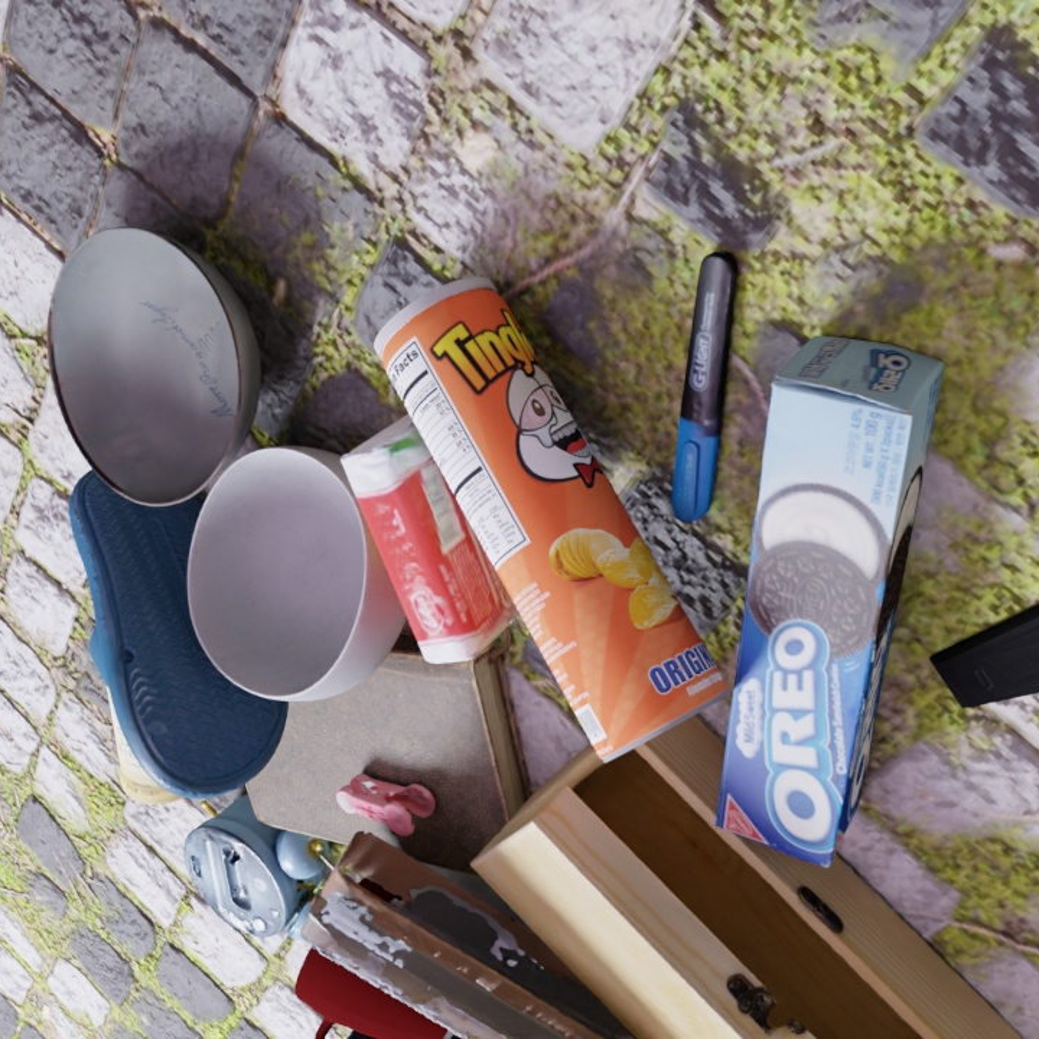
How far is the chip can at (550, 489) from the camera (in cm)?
58.0
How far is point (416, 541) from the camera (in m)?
0.623
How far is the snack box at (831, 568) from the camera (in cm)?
55.5
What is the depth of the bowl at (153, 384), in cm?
71.0
